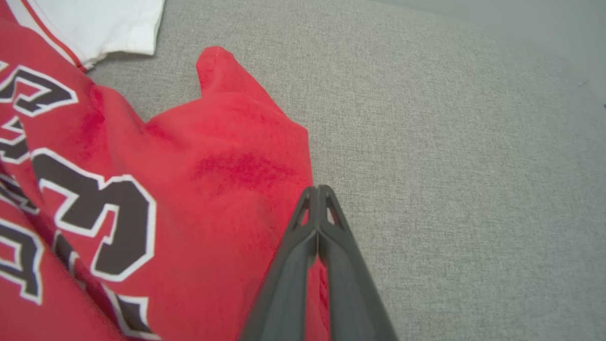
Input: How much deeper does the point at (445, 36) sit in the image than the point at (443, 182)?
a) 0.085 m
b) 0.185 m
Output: a) 0.085 m
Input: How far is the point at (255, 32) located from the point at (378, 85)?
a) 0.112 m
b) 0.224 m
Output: a) 0.112 m
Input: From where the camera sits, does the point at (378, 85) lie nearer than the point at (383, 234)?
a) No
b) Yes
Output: a) No
